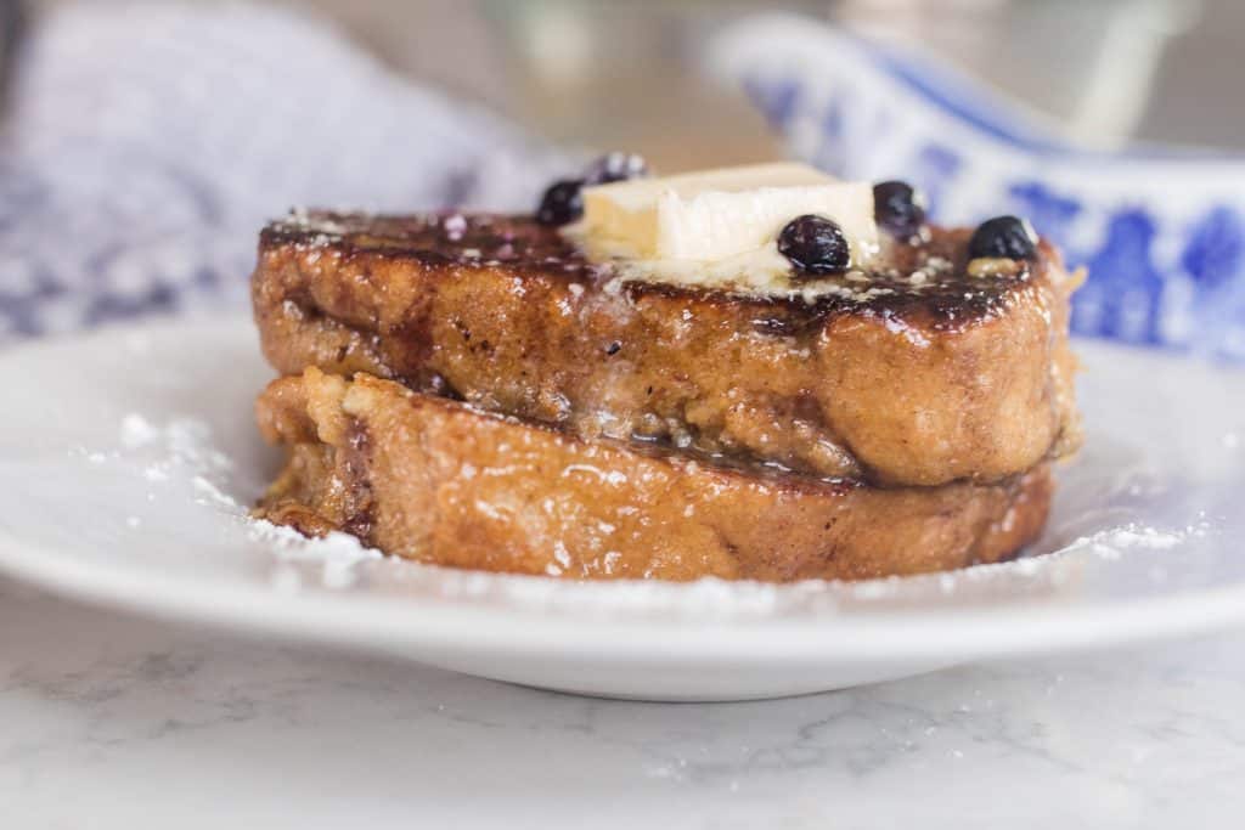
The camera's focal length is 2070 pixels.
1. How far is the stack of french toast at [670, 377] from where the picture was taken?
28.7 centimeters
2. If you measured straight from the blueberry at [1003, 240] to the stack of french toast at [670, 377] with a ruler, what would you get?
5.9 centimeters
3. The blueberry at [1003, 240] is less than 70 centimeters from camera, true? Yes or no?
yes
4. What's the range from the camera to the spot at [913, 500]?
29.0 centimeters
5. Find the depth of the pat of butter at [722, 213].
29.4 centimeters
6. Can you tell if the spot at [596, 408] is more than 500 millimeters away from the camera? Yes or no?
no
